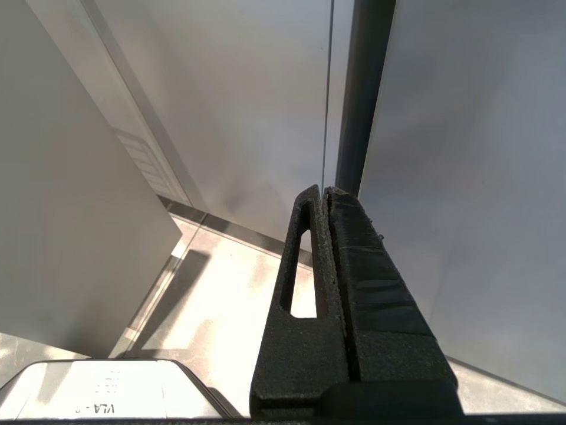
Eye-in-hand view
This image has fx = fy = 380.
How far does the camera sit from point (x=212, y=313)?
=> around 86.9 cm
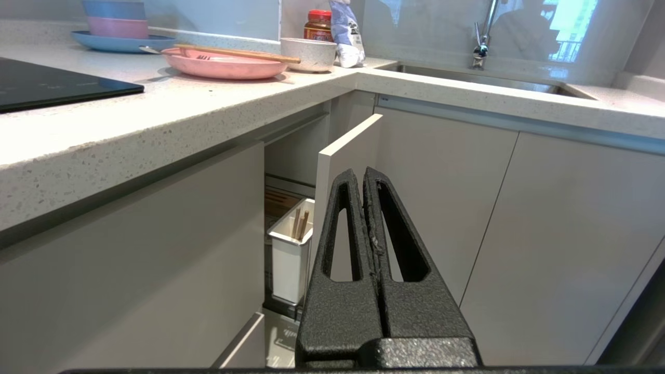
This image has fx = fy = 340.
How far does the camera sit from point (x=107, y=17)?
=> around 68.3 cm
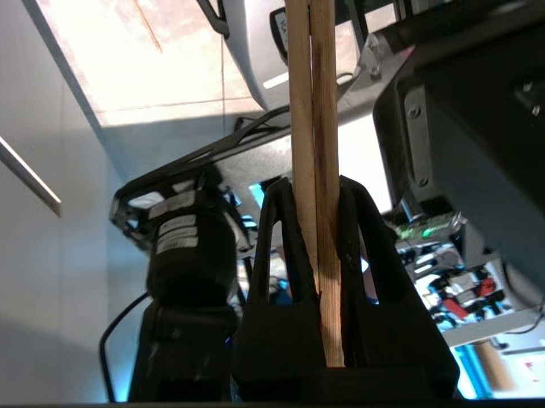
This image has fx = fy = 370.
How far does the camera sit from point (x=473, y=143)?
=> around 24.8 cm
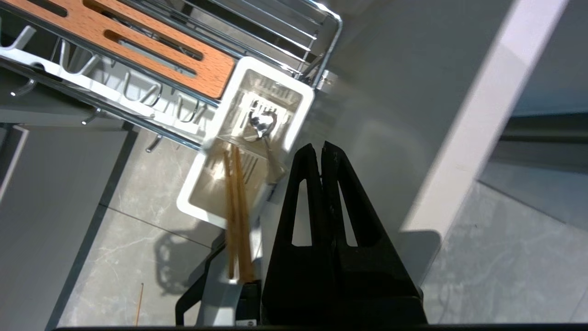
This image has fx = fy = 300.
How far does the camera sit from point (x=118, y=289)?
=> around 91.9 cm
